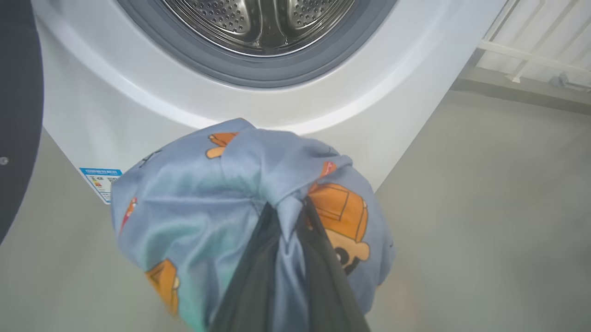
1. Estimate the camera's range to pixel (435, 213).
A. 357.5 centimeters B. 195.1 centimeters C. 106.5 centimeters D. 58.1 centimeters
D. 58.1 centimeters
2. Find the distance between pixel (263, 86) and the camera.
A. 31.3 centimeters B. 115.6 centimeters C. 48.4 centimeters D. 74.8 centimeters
A. 31.3 centimeters
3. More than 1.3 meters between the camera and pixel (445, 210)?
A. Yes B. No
B. No
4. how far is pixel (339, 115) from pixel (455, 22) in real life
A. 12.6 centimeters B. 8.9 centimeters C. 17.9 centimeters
C. 17.9 centimeters
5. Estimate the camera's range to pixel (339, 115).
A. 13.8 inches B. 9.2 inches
A. 13.8 inches
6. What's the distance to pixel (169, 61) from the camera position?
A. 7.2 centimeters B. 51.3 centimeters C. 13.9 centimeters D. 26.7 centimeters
D. 26.7 centimeters
